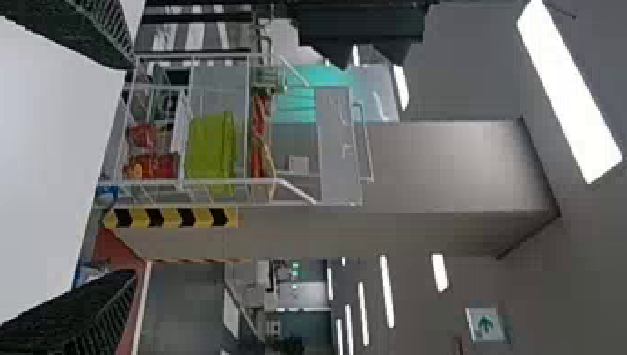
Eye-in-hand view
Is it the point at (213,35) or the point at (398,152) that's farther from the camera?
The point at (213,35).

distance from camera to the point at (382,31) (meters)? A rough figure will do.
Approx. 2.2 meters.

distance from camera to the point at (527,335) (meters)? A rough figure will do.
Approx. 2.8 meters.

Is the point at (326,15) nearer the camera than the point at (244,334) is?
Yep.

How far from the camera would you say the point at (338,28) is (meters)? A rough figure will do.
Approx. 2.2 meters.

